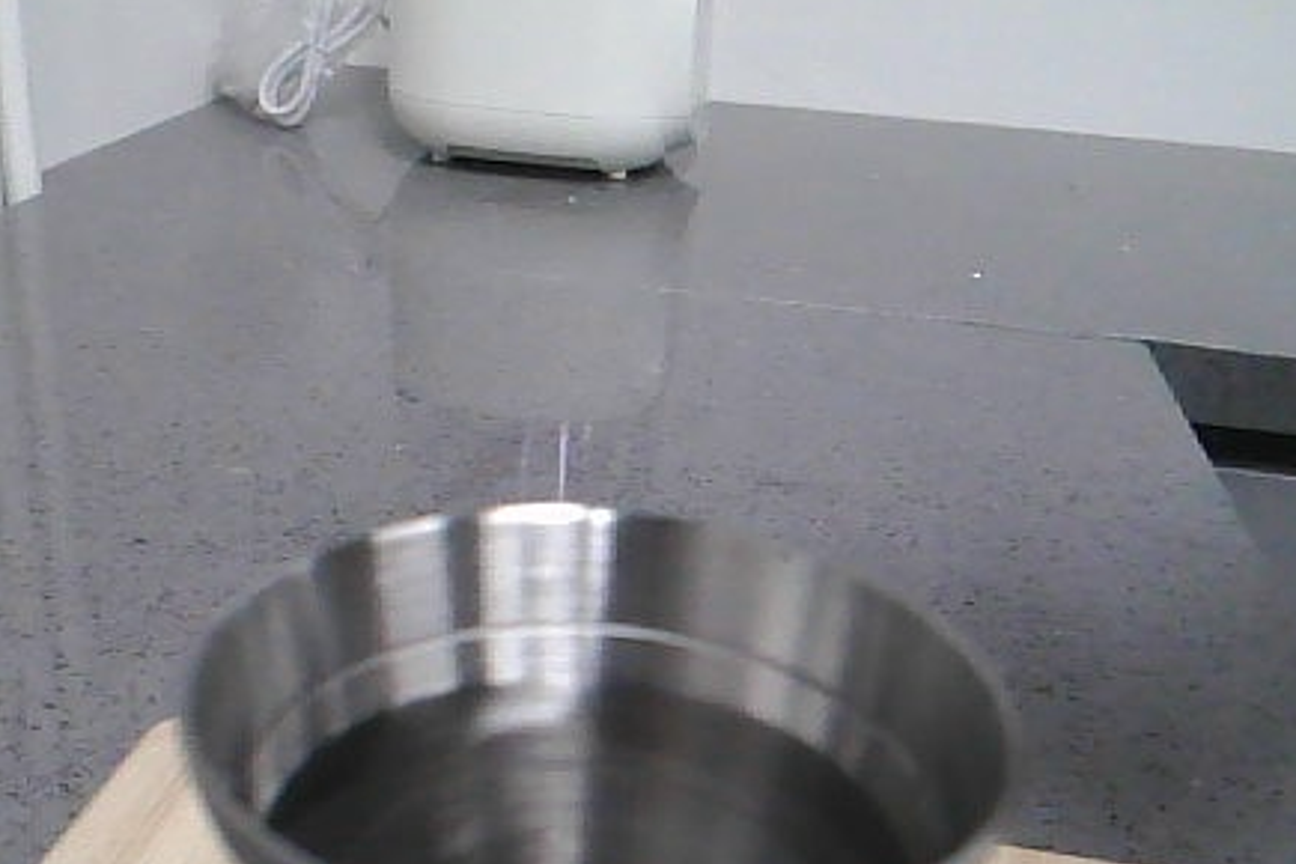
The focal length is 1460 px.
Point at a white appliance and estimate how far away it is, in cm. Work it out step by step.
Pixel: (546, 13)
Edge pixels: (391, 35), (707, 35)
Size in the image = 707 - 391 = 316 px
True size ≈ 20.5 cm
Distance = focal length × true size / size in the image = 1460 × 20.5 / 316 = 94.7 cm
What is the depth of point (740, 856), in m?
0.110
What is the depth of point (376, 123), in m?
1.085
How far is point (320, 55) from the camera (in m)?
1.093
